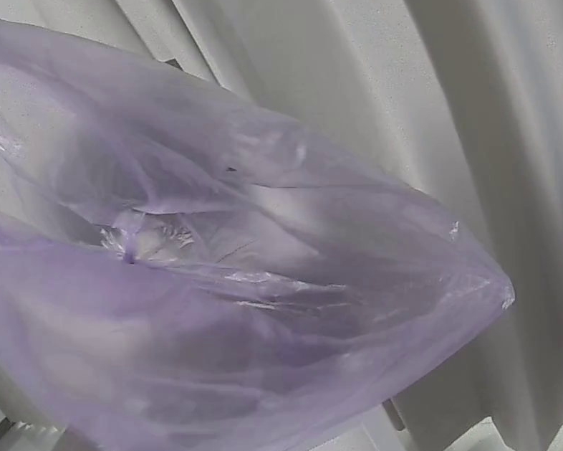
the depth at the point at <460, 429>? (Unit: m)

roughly 0.519m

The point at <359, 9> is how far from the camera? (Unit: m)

roughly 0.365m

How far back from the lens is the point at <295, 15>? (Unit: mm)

roughly 412mm

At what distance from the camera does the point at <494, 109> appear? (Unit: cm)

roughly 33.9cm

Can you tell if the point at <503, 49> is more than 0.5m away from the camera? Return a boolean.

false

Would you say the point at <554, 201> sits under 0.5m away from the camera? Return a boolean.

true

